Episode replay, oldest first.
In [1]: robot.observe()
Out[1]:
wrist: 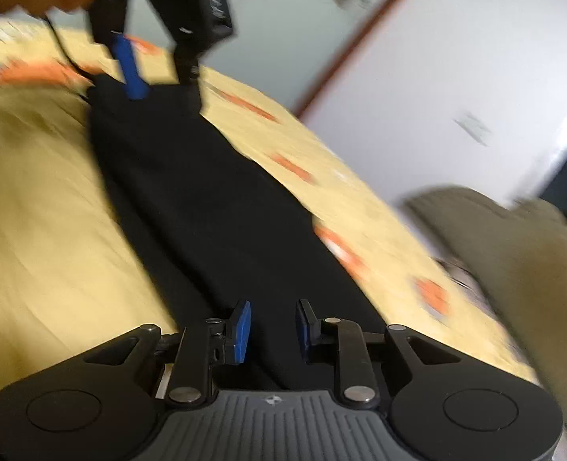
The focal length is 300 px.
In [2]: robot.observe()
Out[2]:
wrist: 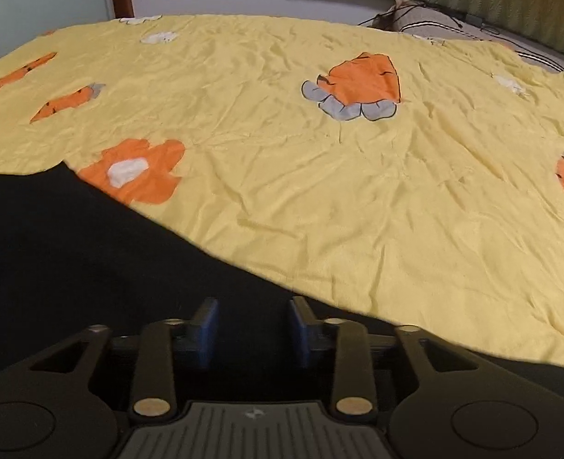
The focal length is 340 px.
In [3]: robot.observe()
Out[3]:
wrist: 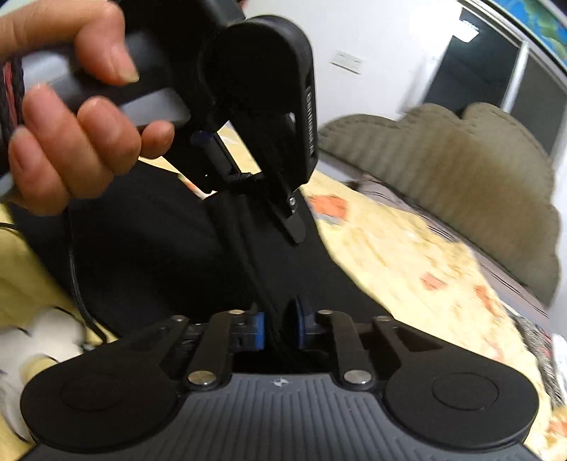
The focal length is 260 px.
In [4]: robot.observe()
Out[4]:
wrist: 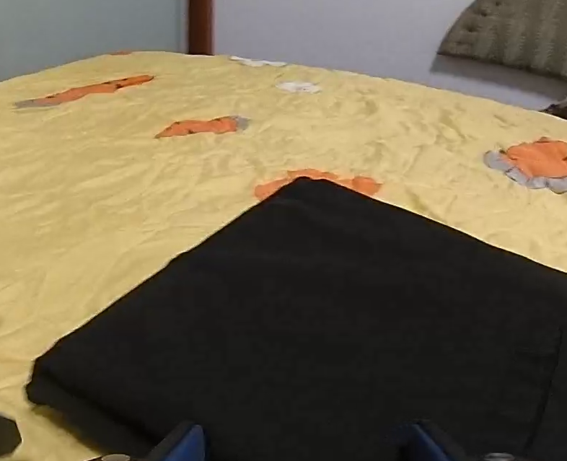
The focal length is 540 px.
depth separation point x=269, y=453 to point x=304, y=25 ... 1.38 meters
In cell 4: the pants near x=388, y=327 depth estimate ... 0.22 meters
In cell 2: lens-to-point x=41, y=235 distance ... 0.17 meters
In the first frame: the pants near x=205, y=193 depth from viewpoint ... 0.26 meters
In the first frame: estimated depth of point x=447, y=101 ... 1.22 meters
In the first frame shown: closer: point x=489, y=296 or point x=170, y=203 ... Point x=170, y=203
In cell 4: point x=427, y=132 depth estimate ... 0.56 meters
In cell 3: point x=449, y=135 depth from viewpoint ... 1.13 meters
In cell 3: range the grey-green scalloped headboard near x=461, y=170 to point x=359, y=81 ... 0.74 meters
